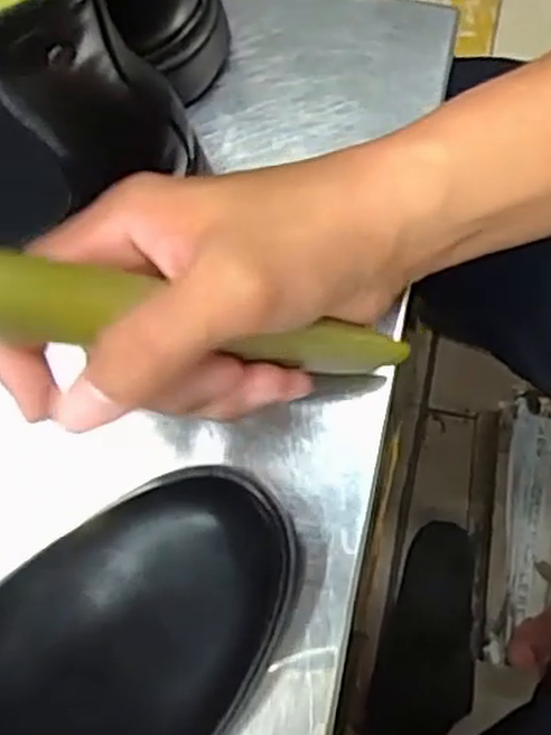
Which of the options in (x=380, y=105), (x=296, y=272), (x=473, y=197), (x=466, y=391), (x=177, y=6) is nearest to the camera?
(x=296, y=272)

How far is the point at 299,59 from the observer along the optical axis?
14.71 inches

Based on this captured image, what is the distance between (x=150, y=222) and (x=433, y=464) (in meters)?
0.872

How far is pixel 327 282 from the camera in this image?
0.855 ft

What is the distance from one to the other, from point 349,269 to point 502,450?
2.795 ft

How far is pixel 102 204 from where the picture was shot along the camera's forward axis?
0.877 feet

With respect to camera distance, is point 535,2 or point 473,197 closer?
point 473,197

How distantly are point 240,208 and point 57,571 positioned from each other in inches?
5.49

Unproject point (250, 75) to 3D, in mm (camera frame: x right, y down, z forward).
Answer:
(-11, -130, 373)

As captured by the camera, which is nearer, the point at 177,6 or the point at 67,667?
the point at 67,667

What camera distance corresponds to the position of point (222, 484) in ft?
1.027

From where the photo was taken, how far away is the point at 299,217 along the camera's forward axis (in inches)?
10.04

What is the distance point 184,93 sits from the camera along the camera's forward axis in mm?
371

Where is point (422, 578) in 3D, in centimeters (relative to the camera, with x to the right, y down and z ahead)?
(18.4, 26.2, 104.5)

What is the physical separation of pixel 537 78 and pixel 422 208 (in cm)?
6.2

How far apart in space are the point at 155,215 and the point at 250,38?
0.158 meters

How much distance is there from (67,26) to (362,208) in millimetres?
100

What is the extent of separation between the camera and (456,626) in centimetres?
102.0

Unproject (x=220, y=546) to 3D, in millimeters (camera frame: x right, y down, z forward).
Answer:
(-19, 63, 303)

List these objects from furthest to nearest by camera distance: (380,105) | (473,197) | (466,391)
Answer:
(466,391), (380,105), (473,197)

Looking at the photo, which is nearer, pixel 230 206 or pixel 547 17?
pixel 230 206

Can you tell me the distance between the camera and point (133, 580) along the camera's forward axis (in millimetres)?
296

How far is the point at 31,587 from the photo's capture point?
0.293m
